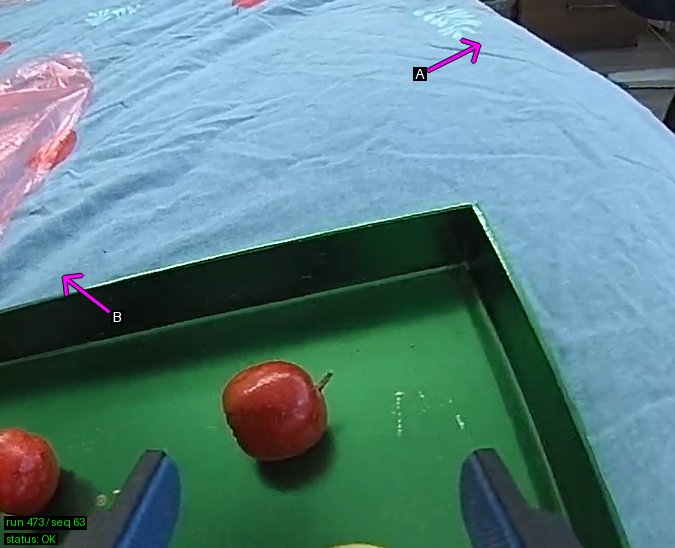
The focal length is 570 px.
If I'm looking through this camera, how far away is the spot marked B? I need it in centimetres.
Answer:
approximately 26.9 cm
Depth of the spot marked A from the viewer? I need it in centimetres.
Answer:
approximately 41.2 cm
